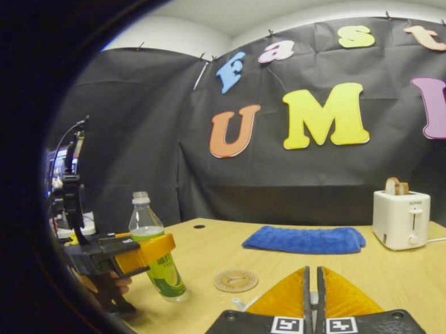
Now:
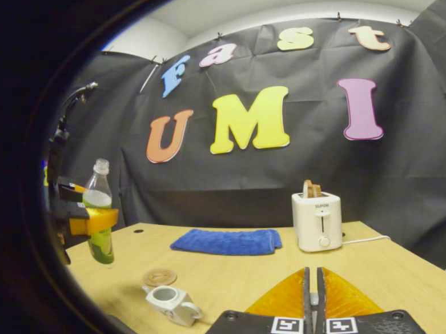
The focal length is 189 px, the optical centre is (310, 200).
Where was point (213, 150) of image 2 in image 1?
[287, 145]
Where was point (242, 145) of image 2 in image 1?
[320, 141]
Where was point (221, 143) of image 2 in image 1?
[296, 138]
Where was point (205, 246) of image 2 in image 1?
[284, 245]
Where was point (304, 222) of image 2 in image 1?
[396, 219]
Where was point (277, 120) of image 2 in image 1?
[355, 116]
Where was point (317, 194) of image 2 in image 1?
[403, 192]
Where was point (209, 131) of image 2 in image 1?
[281, 126]
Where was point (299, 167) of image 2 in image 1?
[380, 164]
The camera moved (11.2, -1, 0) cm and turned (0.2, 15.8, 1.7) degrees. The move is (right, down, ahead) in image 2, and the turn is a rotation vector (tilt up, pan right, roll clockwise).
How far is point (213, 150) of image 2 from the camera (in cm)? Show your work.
Same point in image 1: (287, 145)
Lens distortion: too large to triangulate
Depth ~ 72.6 cm
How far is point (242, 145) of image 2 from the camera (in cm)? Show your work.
Same point in image 1: (320, 141)
Lens distortion: too large to triangulate
Depth ~ 72.0 cm
